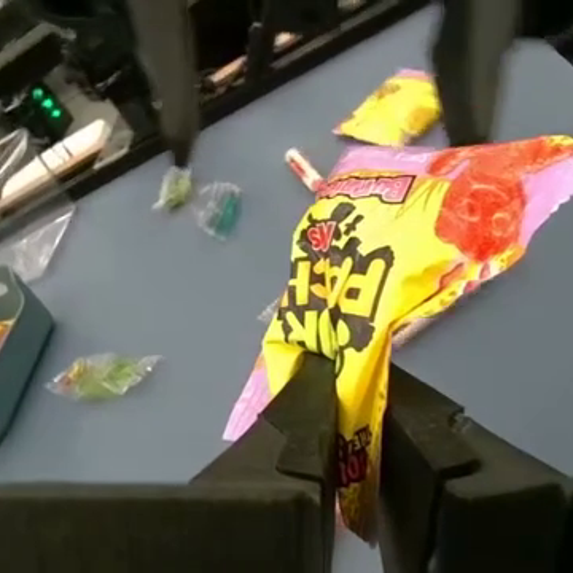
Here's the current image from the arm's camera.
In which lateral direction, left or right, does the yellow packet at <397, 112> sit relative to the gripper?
right
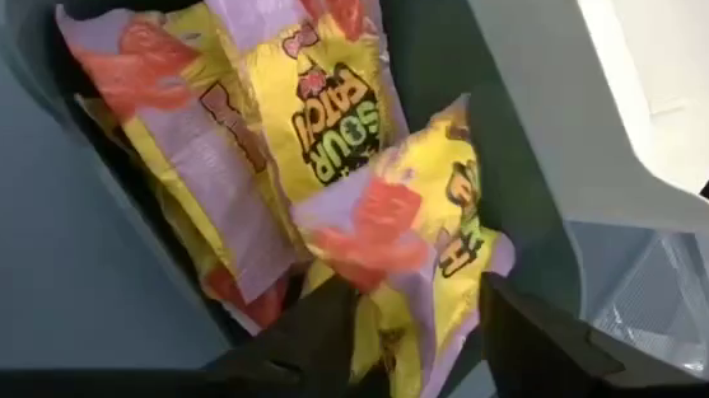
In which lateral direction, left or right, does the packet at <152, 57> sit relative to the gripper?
left
